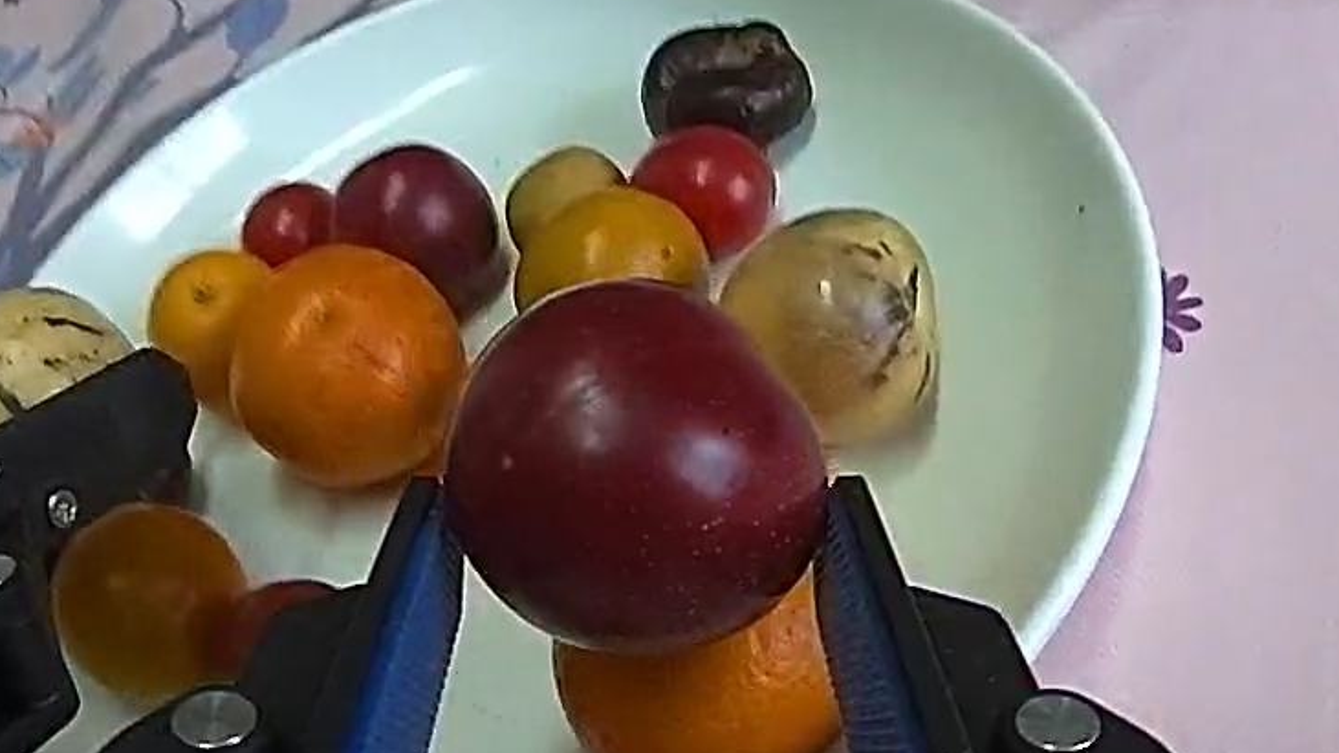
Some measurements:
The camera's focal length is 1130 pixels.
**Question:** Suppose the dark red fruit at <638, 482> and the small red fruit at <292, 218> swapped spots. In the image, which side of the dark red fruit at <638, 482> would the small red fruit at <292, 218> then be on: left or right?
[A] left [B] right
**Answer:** B

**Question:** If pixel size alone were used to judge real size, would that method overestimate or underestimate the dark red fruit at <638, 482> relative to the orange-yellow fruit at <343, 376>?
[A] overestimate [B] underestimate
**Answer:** A

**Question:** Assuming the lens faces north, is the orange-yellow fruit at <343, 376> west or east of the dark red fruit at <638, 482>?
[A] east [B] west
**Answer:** B

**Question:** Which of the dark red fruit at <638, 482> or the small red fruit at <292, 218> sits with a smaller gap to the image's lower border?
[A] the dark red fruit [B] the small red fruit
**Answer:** A

